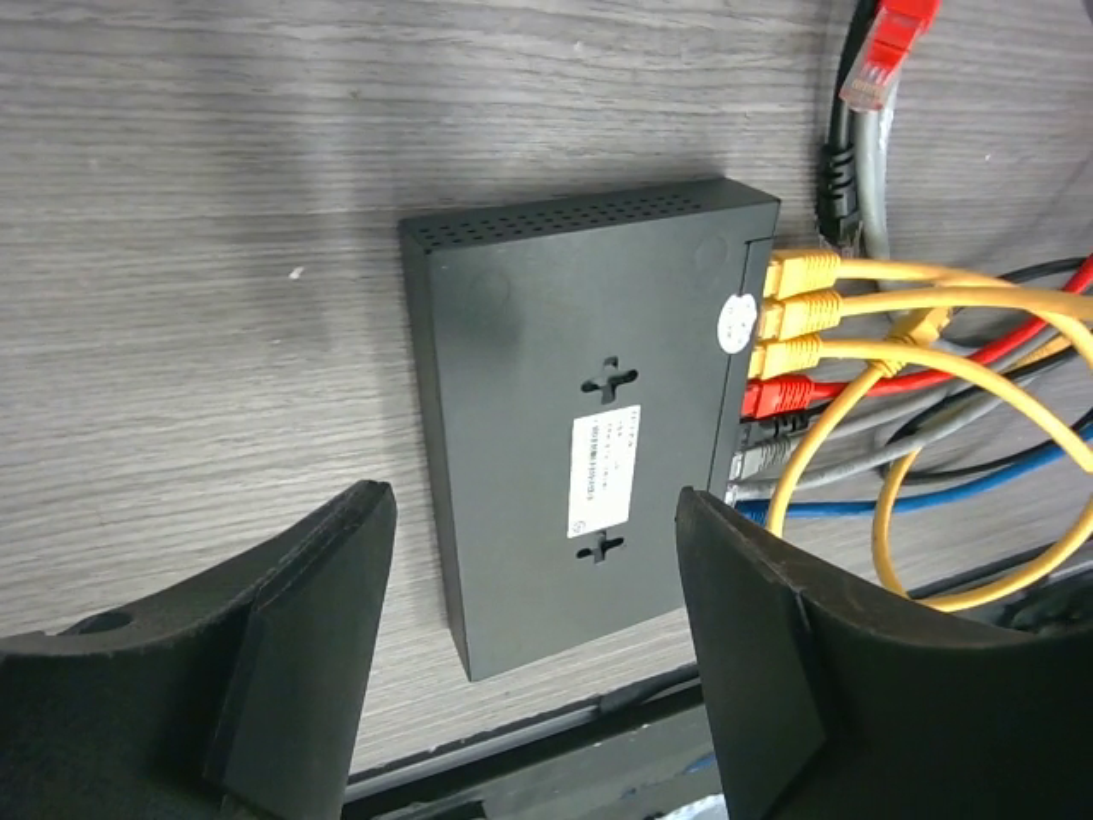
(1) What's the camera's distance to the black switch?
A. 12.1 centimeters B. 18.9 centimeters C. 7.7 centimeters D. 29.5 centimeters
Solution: B
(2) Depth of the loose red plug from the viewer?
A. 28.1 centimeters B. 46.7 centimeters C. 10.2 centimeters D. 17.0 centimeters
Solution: D
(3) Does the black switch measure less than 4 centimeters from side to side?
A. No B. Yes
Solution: A
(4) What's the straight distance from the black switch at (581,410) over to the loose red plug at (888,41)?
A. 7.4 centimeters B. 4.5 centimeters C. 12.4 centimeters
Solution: C
